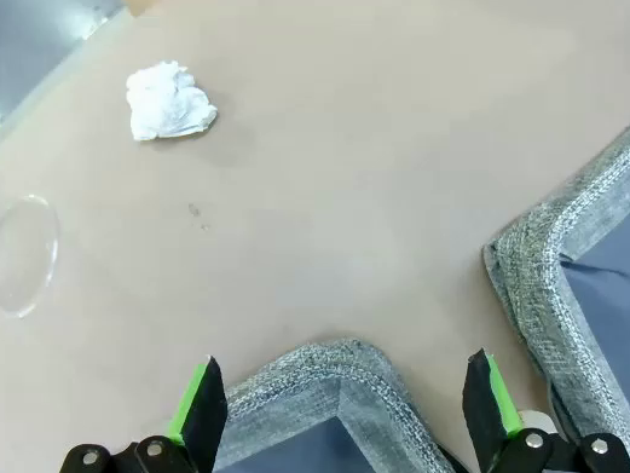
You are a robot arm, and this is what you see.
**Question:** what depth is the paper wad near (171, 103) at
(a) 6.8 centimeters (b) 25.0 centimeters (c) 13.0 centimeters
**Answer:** (b) 25.0 centimeters

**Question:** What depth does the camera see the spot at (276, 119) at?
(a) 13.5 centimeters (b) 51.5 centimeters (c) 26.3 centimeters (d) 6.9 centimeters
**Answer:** (c) 26.3 centimeters

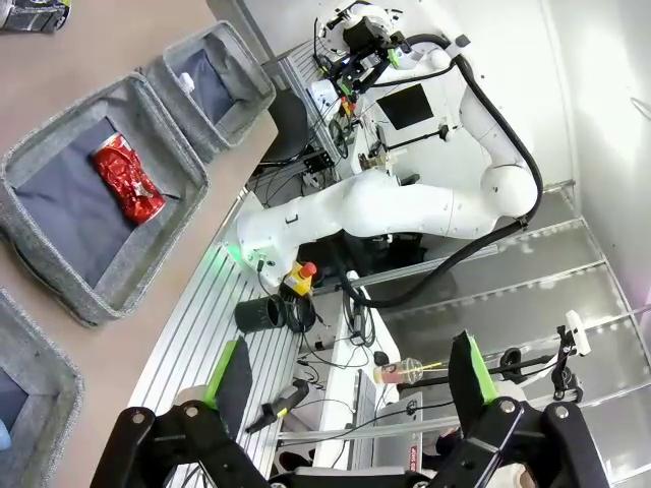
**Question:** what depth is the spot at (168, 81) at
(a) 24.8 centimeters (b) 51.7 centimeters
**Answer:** (b) 51.7 centimeters

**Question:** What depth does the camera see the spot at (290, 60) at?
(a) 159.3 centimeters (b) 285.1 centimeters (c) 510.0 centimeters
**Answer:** (a) 159.3 centimeters

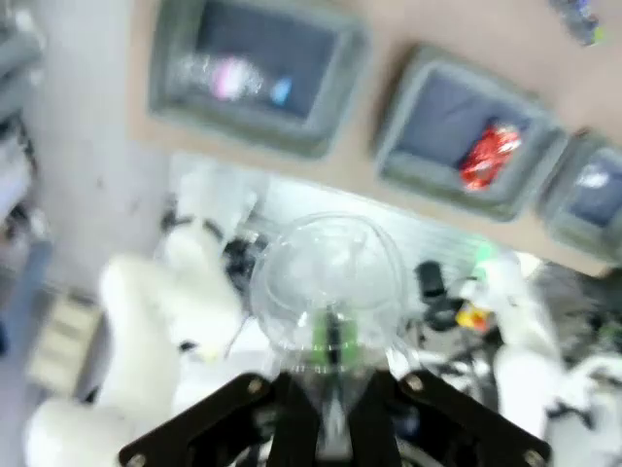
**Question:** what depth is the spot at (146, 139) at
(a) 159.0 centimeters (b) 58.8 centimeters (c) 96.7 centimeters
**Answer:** (b) 58.8 centimeters

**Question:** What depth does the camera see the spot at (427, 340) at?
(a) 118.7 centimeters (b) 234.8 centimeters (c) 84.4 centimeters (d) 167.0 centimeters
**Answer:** (a) 118.7 centimeters

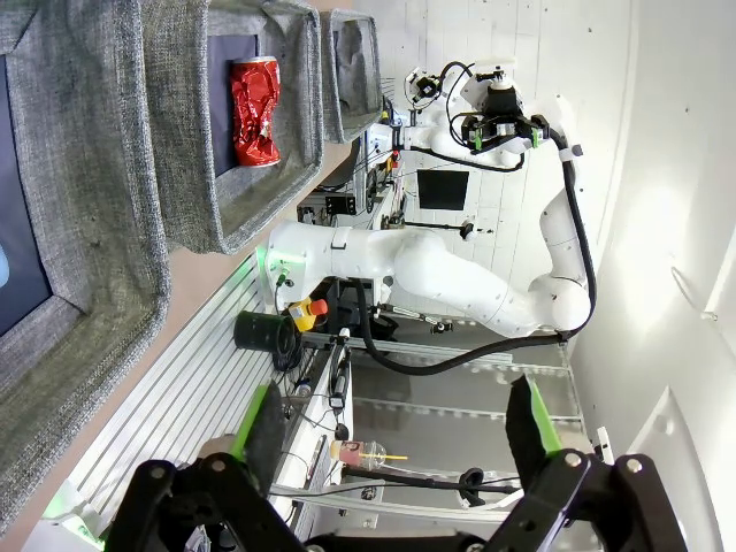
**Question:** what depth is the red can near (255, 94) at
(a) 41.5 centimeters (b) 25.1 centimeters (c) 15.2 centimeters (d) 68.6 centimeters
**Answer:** (a) 41.5 centimeters

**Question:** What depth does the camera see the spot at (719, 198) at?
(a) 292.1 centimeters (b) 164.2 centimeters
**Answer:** (b) 164.2 centimeters

